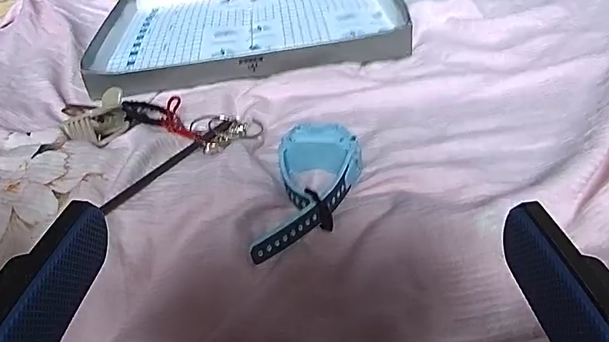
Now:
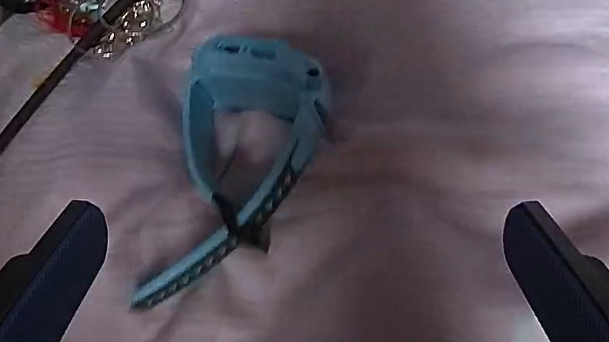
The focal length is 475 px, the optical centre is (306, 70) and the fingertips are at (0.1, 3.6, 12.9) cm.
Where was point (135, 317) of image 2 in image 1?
[251, 266]
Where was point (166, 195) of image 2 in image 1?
[266, 207]
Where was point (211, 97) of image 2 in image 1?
[293, 158]
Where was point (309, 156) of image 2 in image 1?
[353, 179]
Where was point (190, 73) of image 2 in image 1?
[278, 150]
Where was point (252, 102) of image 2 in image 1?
[317, 160]
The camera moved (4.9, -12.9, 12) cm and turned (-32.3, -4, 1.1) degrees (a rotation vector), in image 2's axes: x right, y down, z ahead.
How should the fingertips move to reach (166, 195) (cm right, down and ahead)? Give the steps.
In image 1: (266, 207)
Lens distortion: small
Corrected for the turn = (266, 207) rotated by (32.3, 4, -1.1) degrees = (300, -68)
Shift in y = -68 − 195 = -263 px
Pixels from centre = -68 − 70 = -138 px
Depth = (focal length × move down − pixels from centre × move ahead) / shift = (475 × (-12.9) − (-138) × 12) / (-263) = (-6127.5 − (-1656)) / (-263) = -4471.5 / (-263) = 17.0 cm
Right of the camera ≈ -5.3 cm
Down from the camera ≈ 4.7 cm
Offset = (right, down, depth) − fingertips = (-5.3, 4.7, 17.0) − (0.1, 3.6, 12.9) = (-5.4, 1.1, 4.1) cm
Between the fingers? no
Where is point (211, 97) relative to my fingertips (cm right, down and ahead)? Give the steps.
In image 1: (293, 158)
Lens distortion: small
Corrected for the turn = (293, 158) rotated by (32.3, 4, -1.1) degrees = (326, -120)
Shift in y = -120 − 97 = -217 px
Pixels from centre = -120 − 70 = -190 px
Depth = (focal length × move down − pixels from centre × move ahead) / shift = (475 × (-12.9) − (-190) × 12) / (-217) = (-6127.5 − (-2280)) / (-217) = -3847.5 / (-217) = 17.7 cm
Right of the camera = (x − centre x) × depth / focal length = (211 − 306) × 17.7 / 475 = -3.5 cm
Down from the camera = (y − centre y) × depth / focal length = (97 − 70) × 17.7 / 475 = 1.0 cm
Offset = (right, down, depth) − fingertips = (-3.5, 1.0, 17.7) − (0.1, 3.6, 12.9) = (-3.6, -2.6, 4.8) cm
Between the fingers? no
